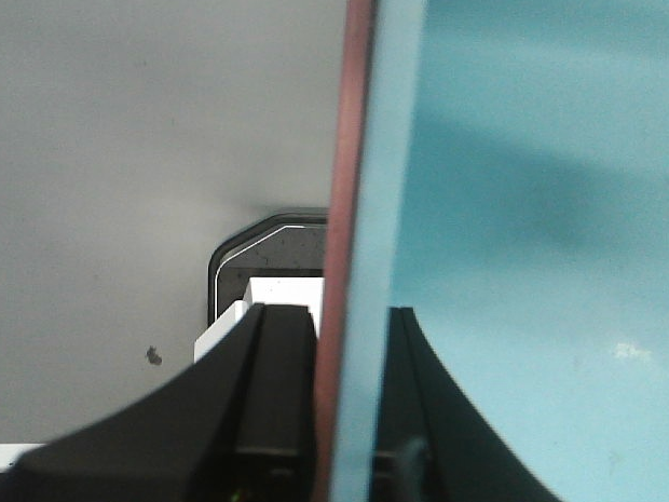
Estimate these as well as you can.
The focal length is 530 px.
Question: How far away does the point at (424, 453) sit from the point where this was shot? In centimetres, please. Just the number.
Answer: 7.2

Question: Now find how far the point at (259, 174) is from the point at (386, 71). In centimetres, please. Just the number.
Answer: 93.8

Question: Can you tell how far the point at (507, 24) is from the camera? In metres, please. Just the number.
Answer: 0.157

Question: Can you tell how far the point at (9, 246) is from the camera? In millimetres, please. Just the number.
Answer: 981

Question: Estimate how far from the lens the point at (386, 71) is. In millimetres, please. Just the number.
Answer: 74

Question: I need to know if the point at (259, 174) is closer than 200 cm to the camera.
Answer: yes

